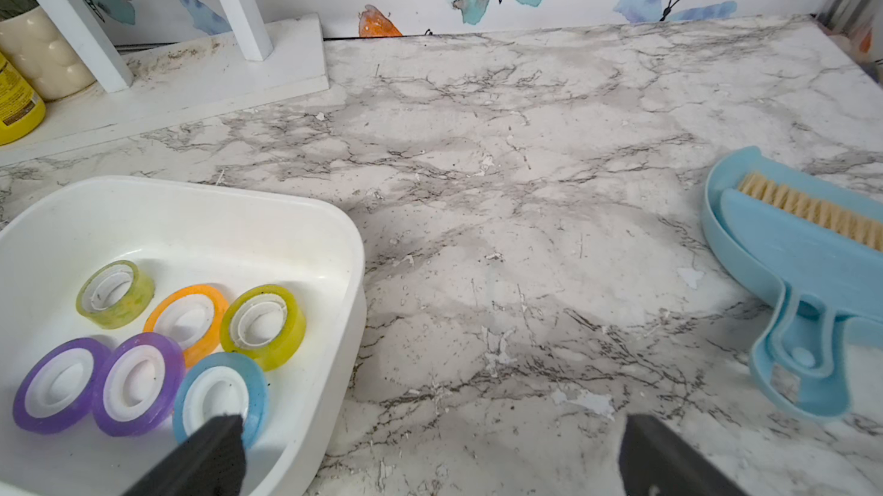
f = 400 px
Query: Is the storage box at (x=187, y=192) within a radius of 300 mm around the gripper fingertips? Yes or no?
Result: yes
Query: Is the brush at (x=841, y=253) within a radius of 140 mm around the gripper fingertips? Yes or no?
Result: no
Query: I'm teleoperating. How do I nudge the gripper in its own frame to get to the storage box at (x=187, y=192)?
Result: 157 mm to the left, 21 mm down and 181 mm forward
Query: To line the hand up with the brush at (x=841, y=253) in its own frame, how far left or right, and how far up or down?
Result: 247 mm to the right and 39 mm down
